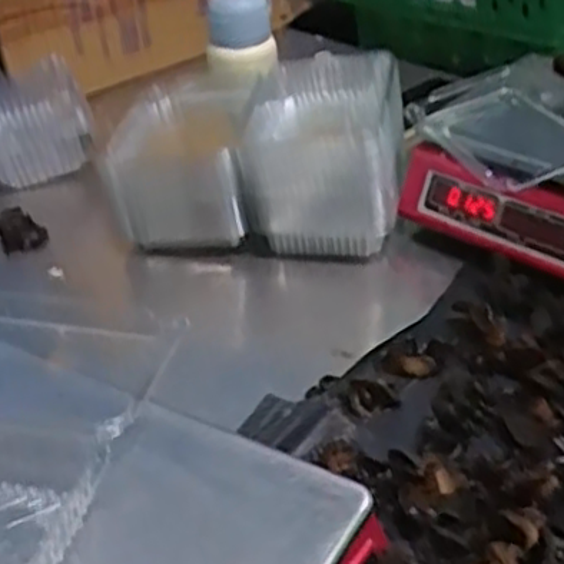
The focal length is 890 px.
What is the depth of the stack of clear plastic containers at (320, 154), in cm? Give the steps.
Edge pixels: (322, 51), (322, 255)
Actual size: about 20.4 cm
Size in pixels = 255 - 51 = 204 px
Depth = focal length * actual size / size in pixels = 890 * 20.4 / 204 = 89.0 cm
